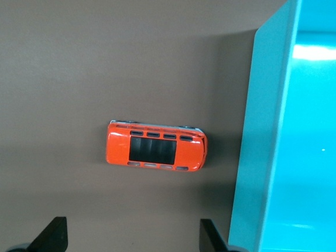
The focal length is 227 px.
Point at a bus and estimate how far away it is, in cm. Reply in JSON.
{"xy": [155, 146], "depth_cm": 24.9}
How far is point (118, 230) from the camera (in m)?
0.328
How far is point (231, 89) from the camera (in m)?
0.290
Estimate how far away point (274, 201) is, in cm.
31.7
